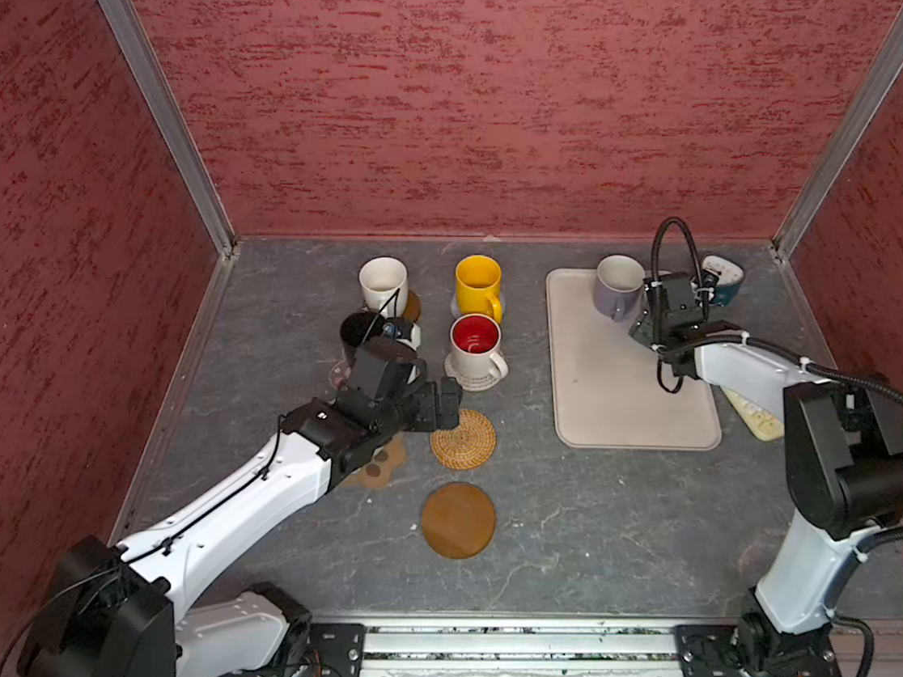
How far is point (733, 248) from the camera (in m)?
1.226
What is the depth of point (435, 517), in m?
0.872
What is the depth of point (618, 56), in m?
0.944
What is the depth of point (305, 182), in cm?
116.3
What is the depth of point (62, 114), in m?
0.791
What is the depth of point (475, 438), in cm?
95.4
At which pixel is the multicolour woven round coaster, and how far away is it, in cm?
(487, 382), 101.9 cm
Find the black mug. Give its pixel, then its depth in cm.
(356, 327), 95.1 cm
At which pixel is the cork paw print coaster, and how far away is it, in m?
(387, 458), 0.929 m
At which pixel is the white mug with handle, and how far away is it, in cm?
(383, 280), 107.0 cm
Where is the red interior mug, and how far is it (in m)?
(475, 338), 1.037 m
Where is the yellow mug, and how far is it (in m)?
(476, 277), 1.082 m
